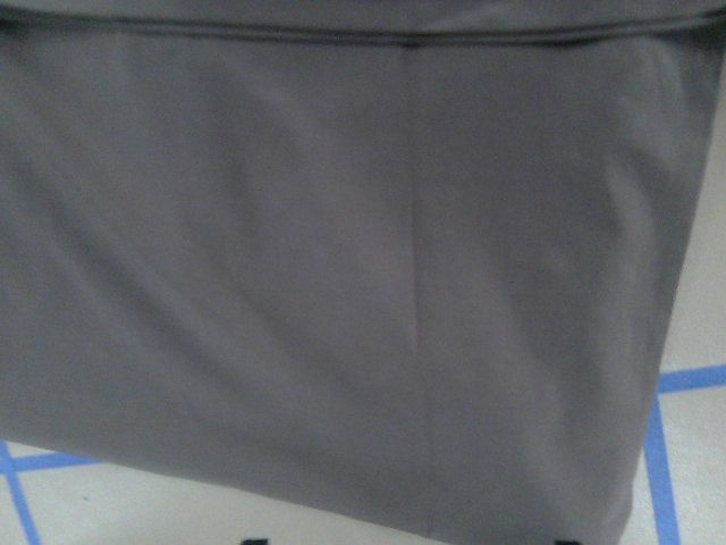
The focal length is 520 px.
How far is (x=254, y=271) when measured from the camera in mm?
284

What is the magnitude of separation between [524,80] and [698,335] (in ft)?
0.478

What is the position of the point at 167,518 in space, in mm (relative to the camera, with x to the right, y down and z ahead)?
(-122, 153, 323)

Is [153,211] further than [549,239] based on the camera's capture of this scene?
Yes

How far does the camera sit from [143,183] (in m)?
0.287

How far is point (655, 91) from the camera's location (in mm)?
233

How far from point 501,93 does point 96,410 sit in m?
0.291

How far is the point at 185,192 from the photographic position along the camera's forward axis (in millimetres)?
284

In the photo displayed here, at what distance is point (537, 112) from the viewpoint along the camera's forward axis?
24.3cm

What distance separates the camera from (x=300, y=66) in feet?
0.859

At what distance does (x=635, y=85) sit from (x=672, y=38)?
2.4cm

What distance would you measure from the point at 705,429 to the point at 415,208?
0.583 feet

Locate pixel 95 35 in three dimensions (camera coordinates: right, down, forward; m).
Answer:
(-0.142, -0.124, 0.276)

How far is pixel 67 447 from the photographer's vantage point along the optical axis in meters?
0.328

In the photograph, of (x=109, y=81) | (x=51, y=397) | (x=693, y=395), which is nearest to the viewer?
(x=693, y=395)

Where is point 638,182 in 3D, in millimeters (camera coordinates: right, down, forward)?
(125, -40, 239)

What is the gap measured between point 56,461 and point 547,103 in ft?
1.167

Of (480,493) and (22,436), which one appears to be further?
(22,436)

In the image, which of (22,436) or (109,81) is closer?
(109,81)

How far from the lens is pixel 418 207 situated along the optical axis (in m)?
0.262

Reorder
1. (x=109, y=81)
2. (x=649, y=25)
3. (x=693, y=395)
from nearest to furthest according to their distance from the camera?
(x=649, y=25)
(x=693, y=395)
(x=109, y=81)

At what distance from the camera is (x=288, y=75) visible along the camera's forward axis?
26.4cm

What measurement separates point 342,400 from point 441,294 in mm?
81
